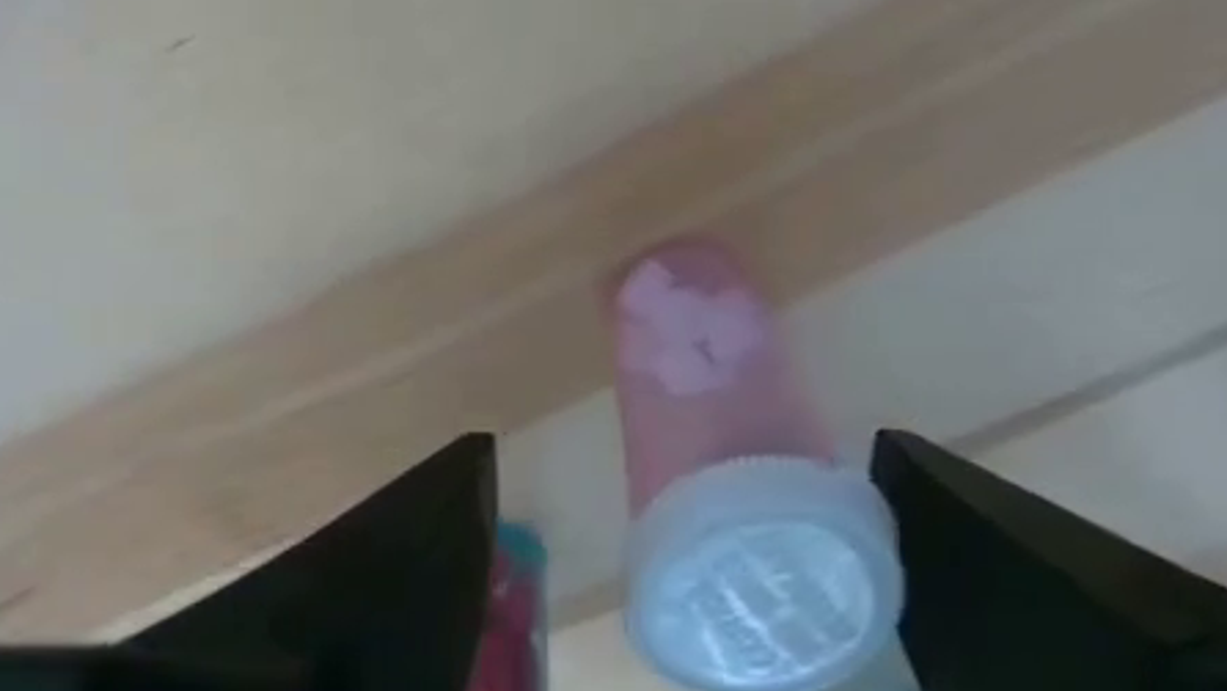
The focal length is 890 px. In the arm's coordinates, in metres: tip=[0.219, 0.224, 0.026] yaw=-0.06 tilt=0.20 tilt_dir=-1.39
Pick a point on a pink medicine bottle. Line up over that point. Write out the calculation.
Pink medicine bottle: at (735, 540)
Spot straight below the gripper: (681, 472)
Offset right in the picture ≈ 0.000 m
Offset up in the picture ≈ 0.017 m, after correcting for the viewing angle (in raw pixels, the point is below the landing spot)
Picture right, in the arm's axes = (cos(yaw), sin(yaw)) = (cos(-0.06), sin(-0.06)) = (0.998, -0.060)
Picture up, in the arm's axes = (-sin(yaw), cos(yaw)) = (0.060, 0.998)
Move = offset right × picture right + offset up × picture up = 0.000 × (0.998, -0.060) + 0.017 × (0.060, 0.998) = (0.001, 0.017) m
Goal = tip + move = (0.219, 0.224) + (0.001, 0.017) = (0.220, 0.241) m
Length of the move = √(0.001² + 0.017²) = 0.017 m
Lined up before the move (within 0.02 m)? 0.017 < 0.02, so yes
